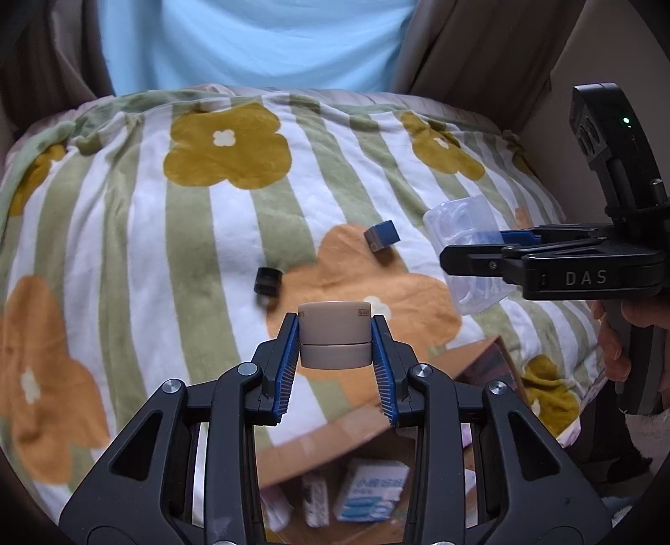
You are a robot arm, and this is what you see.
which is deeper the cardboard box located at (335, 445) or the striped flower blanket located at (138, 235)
the striped flower blanket
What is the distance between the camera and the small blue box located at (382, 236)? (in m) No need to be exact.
0.40 meters
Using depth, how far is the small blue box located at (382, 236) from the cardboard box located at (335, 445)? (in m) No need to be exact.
0.31 meters
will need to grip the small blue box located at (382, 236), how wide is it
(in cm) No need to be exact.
5 centimeters
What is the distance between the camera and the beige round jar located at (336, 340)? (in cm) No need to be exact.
11 centimeters
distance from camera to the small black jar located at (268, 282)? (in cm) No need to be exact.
33 centimeters
